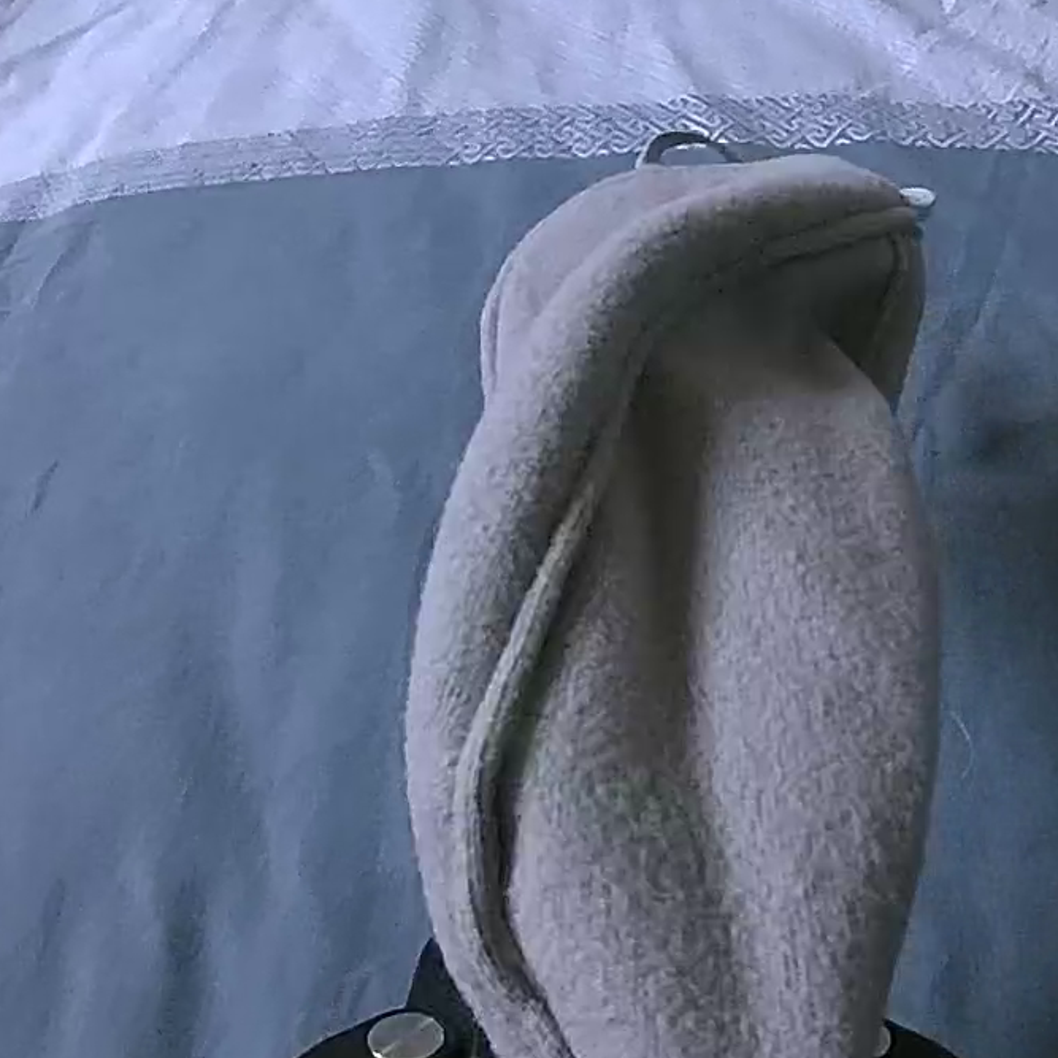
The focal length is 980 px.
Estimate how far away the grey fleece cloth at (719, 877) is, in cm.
8.2
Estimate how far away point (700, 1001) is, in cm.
7.0
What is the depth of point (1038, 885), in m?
0.16
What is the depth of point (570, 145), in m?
0.27
